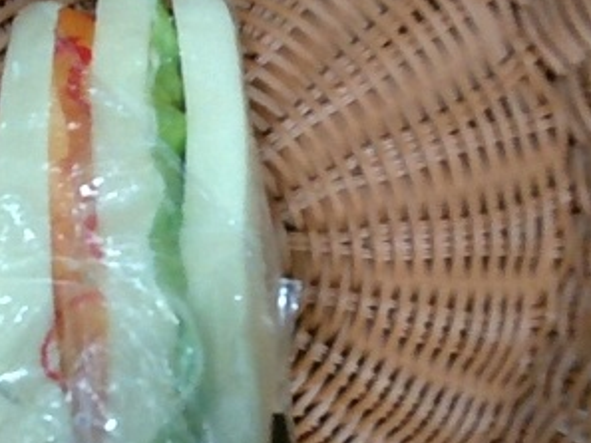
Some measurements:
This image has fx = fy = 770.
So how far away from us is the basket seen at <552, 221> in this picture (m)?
0.199 meters
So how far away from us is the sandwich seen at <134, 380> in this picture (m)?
0.124 meters
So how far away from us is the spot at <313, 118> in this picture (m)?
0.190 meters
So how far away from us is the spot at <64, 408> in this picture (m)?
0.122 meters
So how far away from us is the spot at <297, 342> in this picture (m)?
0.205 meters
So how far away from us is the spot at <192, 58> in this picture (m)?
0.157 meters
